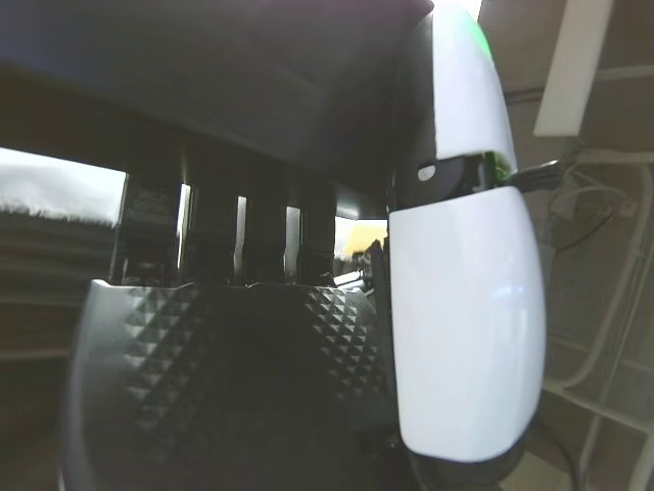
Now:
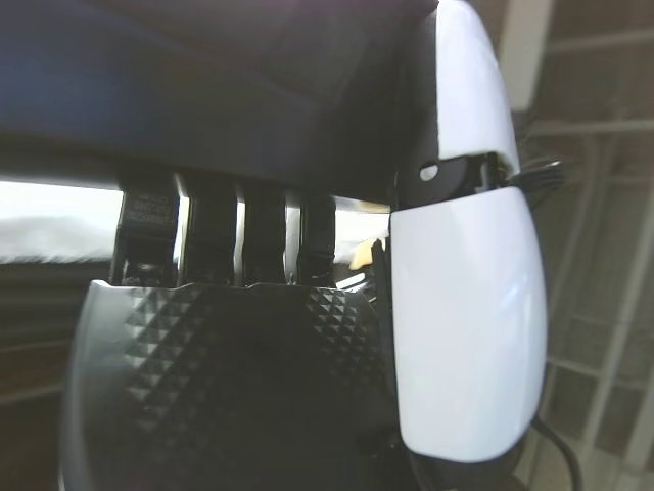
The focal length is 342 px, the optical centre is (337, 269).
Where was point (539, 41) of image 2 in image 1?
[590, 67]
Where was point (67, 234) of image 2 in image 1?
[56, 193]
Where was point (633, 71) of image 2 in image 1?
out of view
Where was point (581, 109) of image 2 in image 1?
[636, 138]
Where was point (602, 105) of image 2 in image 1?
out of view
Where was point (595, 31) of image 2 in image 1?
[653, 58]
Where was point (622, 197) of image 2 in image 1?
out of view
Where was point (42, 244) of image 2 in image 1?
[30, 200]
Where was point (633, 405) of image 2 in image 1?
out of view
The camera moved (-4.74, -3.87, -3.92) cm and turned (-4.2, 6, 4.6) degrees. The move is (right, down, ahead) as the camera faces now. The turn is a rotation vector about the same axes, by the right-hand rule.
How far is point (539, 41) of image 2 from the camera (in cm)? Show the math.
In image 1: (590, 67)
Lens distortion: too large to triangulate
Depth by eye ≈ 174.5 cm
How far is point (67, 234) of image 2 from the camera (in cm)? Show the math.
In image 1: (56, 193)
Lens distortion: too large to triangulate
Depth by eye ≈ 32.5 cm
